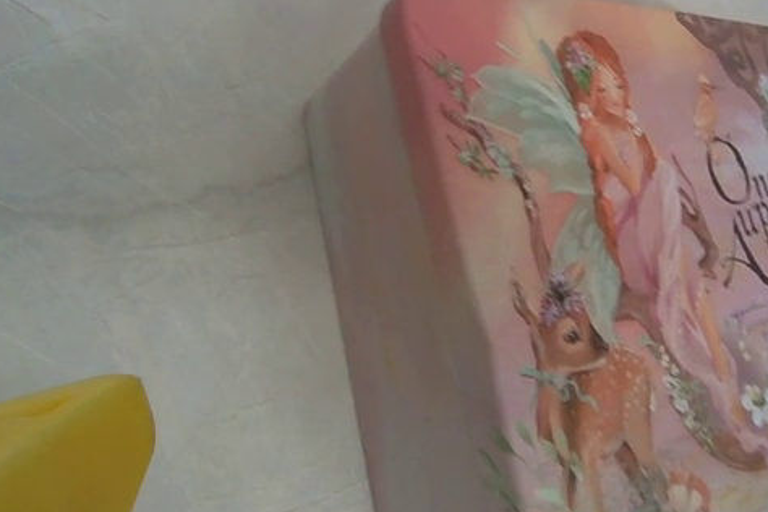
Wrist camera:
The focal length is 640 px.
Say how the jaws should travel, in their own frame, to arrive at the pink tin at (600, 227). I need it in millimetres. 41 right / 29 down / 98 forward
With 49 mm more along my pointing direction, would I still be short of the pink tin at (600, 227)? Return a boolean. true
